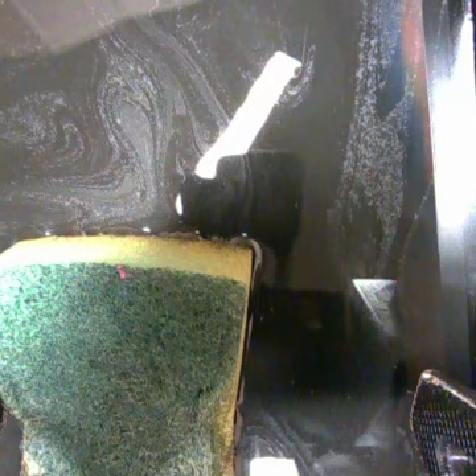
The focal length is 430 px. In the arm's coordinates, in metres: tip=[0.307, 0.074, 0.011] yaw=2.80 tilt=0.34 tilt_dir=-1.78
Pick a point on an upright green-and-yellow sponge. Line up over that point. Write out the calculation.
Upright green-and-yellow sponge: at (118, 344)
Going straight down, the gripper lands at: (205, 393)
Gap right in the picture ~ -0.016 m
Gap up in the picture ~ 0.015 m
Picture right, in the arm's axes = (cos(yaw), sin(yaw)) = (cos(2.80), sin(2.80)) = (-0.942, 0.335)
Picture up, in the arm's axes = (-sin(yaw), cos(yaw)) = (-0.335, -0.942)
Move = gap right * picture right + gap up * picture up = -0.016 * (-0.942, 0.335) + 0.015 * (-0.335, -0.942) = (0.010, -0.019) m
Target = tip + move = (0.307, 0.074) + (0.010, -0.019) = (0.317, 0.055) m
Length of the move = sqrt(0.010**2 + (-0.019)**2) = 0.021 m
Lined up before moving (within 0.02 m)? 0.021 >= 0.02, so no
